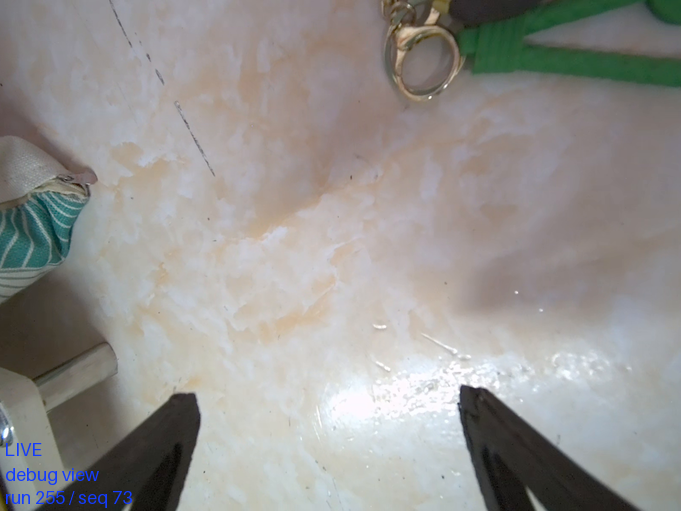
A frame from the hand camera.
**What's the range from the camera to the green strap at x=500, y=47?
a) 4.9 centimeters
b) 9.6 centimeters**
b)

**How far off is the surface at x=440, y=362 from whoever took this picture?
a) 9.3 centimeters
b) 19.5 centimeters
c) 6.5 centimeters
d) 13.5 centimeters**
d)

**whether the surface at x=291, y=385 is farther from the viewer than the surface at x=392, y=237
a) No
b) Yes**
b)

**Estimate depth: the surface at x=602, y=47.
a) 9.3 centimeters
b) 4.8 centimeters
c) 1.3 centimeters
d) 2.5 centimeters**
a)

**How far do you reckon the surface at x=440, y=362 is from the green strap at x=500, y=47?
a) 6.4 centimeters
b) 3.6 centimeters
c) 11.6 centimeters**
c)

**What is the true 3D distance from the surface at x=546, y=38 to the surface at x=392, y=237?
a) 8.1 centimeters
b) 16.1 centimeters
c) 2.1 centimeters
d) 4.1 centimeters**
a)

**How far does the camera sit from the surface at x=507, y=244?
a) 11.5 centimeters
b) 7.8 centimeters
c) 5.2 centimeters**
a)

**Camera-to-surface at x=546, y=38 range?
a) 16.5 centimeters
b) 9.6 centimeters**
b)

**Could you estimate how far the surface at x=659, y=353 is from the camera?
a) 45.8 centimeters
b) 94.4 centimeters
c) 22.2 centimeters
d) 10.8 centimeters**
d)

